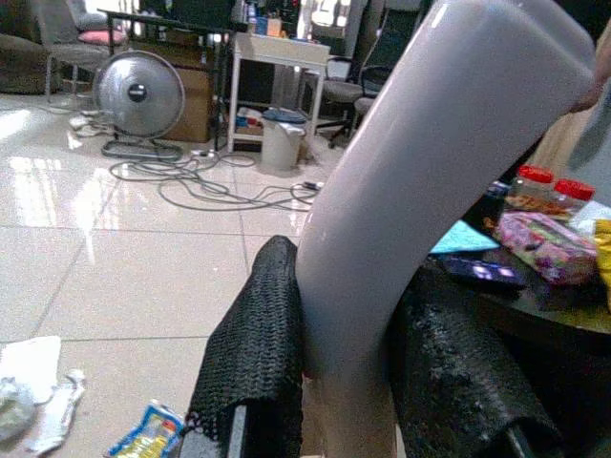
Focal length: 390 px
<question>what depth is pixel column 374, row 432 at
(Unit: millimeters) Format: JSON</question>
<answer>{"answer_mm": 85}</answer>
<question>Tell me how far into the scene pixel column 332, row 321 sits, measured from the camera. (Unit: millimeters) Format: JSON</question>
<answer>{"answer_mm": 71}</answer>
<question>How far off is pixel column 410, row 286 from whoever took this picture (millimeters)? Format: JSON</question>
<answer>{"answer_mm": 72}</answer>
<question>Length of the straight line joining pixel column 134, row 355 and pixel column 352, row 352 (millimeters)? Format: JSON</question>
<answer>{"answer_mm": 994}</answer>
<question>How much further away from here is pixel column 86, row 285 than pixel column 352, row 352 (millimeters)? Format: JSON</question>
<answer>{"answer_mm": 1042}</answer>
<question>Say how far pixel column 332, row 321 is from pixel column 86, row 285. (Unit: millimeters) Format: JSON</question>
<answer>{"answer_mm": 1230}</answer>
